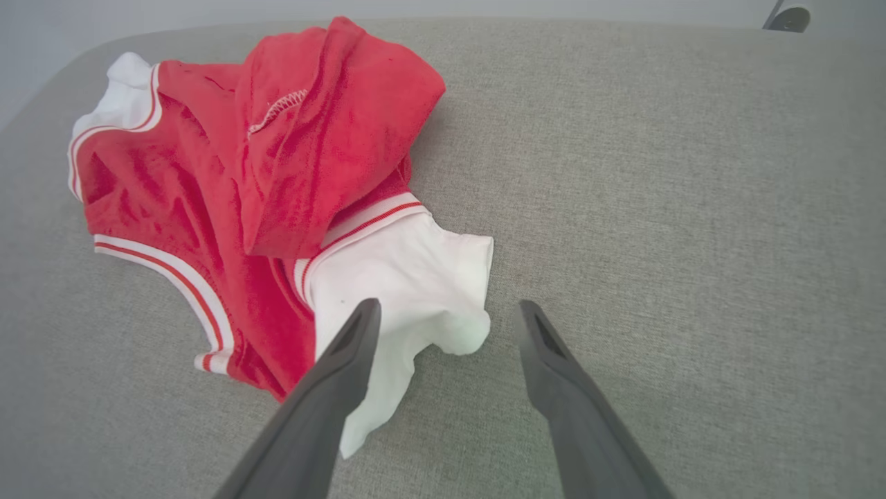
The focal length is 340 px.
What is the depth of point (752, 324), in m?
0.15
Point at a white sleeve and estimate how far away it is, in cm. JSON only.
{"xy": [417, 265], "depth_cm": 15.8}
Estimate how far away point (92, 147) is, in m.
0.24
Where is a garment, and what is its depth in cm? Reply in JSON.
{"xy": [241, 167], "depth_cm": 17.2}
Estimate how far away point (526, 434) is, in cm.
15.4
